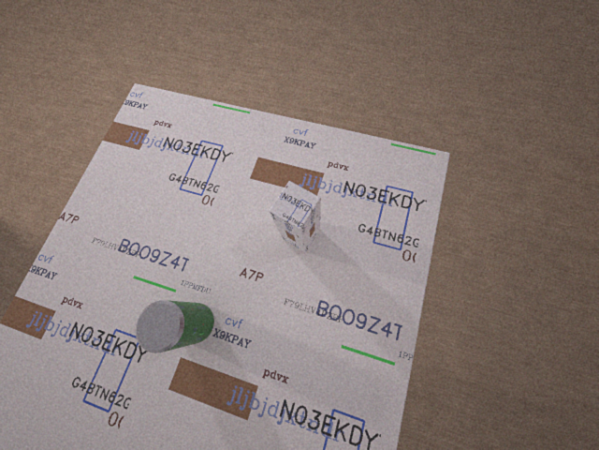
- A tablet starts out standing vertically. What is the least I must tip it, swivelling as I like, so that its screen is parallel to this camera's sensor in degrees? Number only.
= 73
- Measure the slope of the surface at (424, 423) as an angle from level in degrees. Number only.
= 0
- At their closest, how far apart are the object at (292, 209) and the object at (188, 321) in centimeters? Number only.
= 17.4
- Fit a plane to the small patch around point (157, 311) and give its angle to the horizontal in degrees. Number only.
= 0
